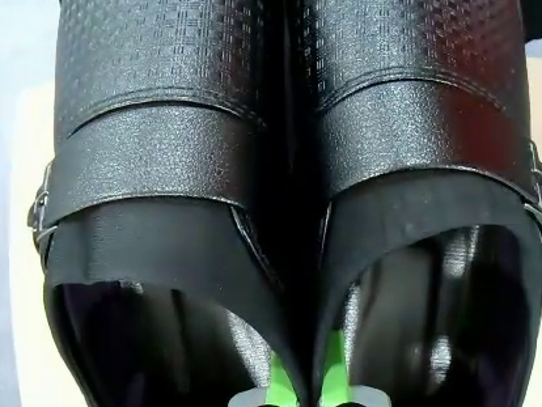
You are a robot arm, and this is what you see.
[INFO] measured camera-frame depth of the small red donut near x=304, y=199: Small red donut not found.
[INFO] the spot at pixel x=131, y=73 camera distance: 11.5 centimetres.
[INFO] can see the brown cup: No.
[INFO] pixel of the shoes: x=176, y=107
